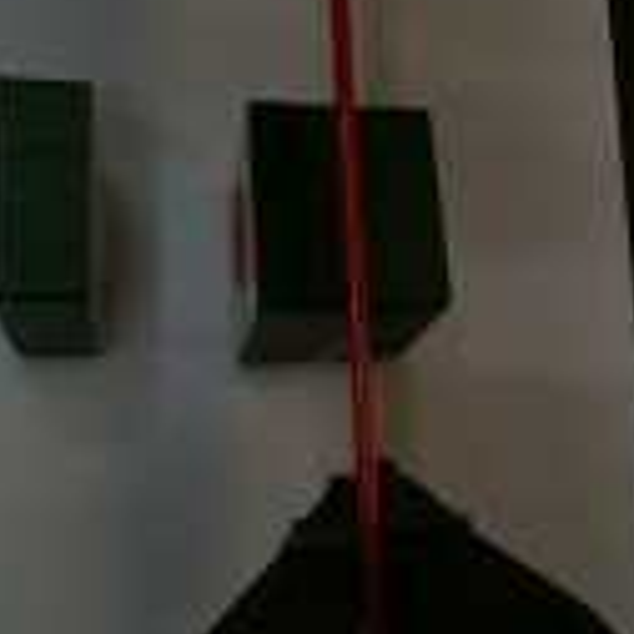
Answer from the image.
Question: I'm trying to figure out if the end block near (400, 213) or point (228, 279) is closer to the camera. Which?
A) the end block near (400, 213)
B) point (228, 279)
Answer: A

Question: distance from camera to point (515, 394)?
A) 2.8 inches
B) 1.7 inches
C) 4.7 inches
D) 7.9 inches
Answer: D

Question: does point (566, 163) sit further than 18 inches away from the lens
A) No
B) Yes
Answer: A

Question: What's the range from the camera to point (435, 354)?
A) 7.8 inches
B) 13.6 inches
Answer: A

Question: How far do you reckon point (515, 394) is from the end block near (400, 213)?
A) 1.4 inches
B) 7.0 inches
C) 2.4 inches
D) 4.1 inches
Answer: C

Question: depth from camera for point (103, 344)
A) 11.4 inches
B) 7.2 inches
C) 17.9 inches
D) 4.6 inches
Answer: B

